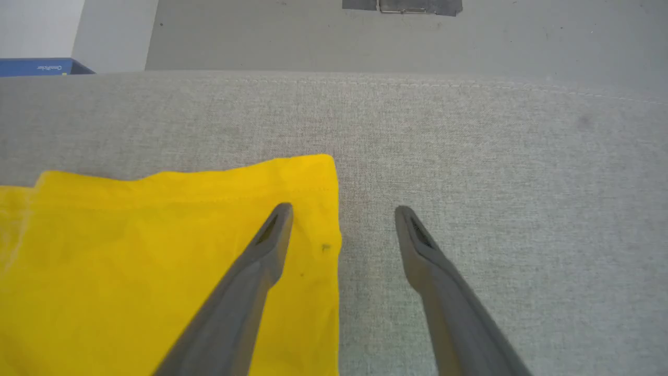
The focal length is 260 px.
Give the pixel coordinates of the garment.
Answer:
(157,251)

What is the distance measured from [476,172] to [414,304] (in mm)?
81

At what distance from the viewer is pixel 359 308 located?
130mm

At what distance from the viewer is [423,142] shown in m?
0.150

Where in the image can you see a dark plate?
[402,4]

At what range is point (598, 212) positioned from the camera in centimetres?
14.3

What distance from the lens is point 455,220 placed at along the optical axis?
140 millimetres

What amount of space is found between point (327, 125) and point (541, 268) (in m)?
0.140

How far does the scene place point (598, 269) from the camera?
0.444 feet

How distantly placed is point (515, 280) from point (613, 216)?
0.246ft

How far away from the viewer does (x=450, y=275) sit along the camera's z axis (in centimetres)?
7.7

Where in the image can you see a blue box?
(36, 66)

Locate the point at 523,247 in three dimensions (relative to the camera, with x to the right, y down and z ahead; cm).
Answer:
(10.2, 3.3, 13.7)

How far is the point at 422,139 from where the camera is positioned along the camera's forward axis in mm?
151

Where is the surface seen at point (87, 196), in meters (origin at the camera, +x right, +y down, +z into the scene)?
(-0.141, 0.006, 0.142)

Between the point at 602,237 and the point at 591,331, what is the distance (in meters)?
0.052

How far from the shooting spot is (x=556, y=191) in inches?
5.71
